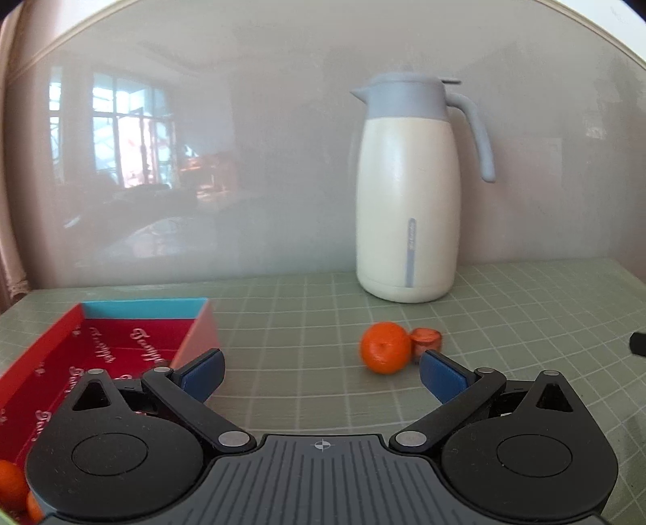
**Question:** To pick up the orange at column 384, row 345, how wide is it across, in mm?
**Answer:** 39

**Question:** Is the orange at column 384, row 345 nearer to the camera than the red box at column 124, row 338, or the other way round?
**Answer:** orange

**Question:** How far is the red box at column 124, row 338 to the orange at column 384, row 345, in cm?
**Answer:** 25.3

